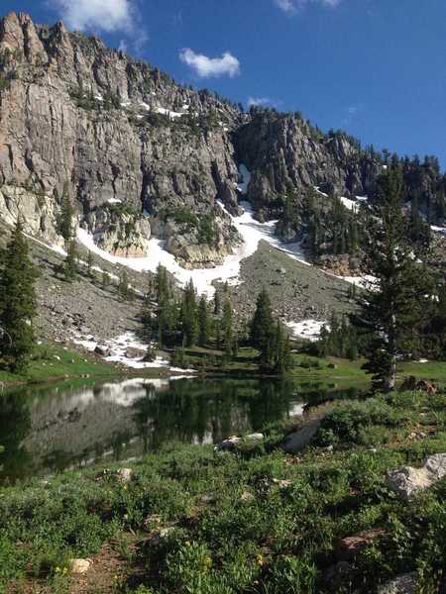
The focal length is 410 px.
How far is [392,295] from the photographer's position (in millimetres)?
36969

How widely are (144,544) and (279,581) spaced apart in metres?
4.11

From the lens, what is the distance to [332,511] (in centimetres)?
870

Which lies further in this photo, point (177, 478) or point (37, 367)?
point (37, 367)

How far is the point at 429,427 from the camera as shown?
15.5 meters

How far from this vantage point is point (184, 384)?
77.9m

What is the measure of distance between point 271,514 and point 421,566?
13.5 ft

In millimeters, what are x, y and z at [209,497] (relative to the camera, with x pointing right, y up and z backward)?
(-376, -5639, -11516)

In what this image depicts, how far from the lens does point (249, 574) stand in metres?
6.51

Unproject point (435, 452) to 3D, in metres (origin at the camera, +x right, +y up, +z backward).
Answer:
(5.73, -4.20, -11.04)

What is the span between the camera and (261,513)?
28.9 feet

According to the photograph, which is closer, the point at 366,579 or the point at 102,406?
the point at 366,579

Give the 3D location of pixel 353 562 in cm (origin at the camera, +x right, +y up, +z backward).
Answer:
(197, -403, -620)

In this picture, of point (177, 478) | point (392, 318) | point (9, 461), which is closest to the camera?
point (177, 478)

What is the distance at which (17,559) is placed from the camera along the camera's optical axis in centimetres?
866

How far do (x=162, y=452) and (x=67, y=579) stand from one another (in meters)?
15.4

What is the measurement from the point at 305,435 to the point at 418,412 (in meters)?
5.26

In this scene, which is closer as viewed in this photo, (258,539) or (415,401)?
(258,539)

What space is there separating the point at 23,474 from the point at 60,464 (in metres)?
2.59

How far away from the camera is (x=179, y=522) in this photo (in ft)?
33.0

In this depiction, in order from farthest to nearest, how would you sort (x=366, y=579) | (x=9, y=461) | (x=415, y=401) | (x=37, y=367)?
1. (x=37, y=367)
2. (x=9, y=461)
3. (x=415, y=401)
4. (x=366, y=579)

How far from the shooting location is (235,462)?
52.4 ft

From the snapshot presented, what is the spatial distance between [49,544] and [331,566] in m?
6.59
